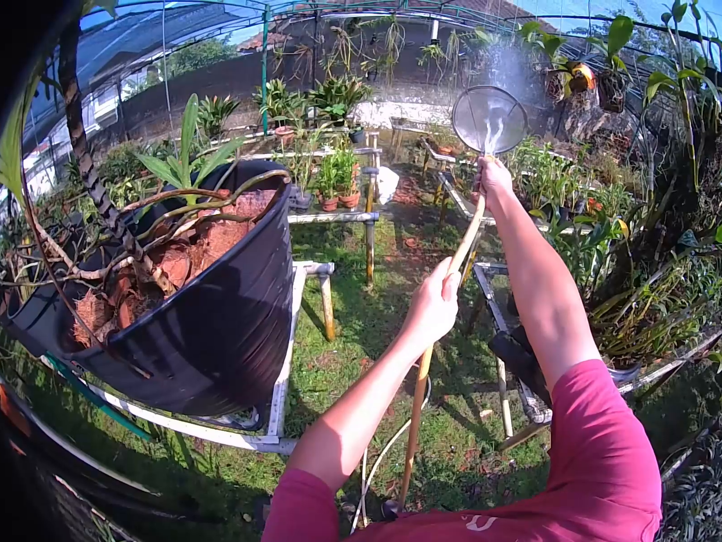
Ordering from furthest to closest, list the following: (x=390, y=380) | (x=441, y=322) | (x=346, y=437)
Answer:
(x=441, y=322)
(x=390, y=380)
(x=346, y=437)

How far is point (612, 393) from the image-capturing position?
6.68 inches

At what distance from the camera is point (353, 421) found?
0.994 feet

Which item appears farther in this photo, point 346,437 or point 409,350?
point 409,350

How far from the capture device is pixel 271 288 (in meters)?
0.193

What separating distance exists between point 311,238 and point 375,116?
310.0 cm

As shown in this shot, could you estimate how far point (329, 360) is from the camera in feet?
5.498

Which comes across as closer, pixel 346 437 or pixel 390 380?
pixel 346 437

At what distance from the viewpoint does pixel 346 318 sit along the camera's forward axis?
189.8cm

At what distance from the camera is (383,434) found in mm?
1307

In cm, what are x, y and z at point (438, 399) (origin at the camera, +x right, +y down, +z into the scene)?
(43.0, 74.8, 144.6)

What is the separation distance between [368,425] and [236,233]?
0.273 m

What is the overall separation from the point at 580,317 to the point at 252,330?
0.379m

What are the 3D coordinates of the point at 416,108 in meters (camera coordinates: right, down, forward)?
(0.841, -2.787, 4.088)

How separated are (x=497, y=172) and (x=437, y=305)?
290 millimetres

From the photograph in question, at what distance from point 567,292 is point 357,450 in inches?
13.43

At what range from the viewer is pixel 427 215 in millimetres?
2794

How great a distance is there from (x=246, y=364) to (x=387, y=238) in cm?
233.0

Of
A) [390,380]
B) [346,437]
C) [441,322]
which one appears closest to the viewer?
[346,437]

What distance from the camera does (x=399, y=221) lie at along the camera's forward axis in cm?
270.7

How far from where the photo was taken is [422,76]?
3.696 m

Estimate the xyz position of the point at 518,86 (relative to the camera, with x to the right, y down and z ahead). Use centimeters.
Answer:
(168.8, -215.2, 226.6)
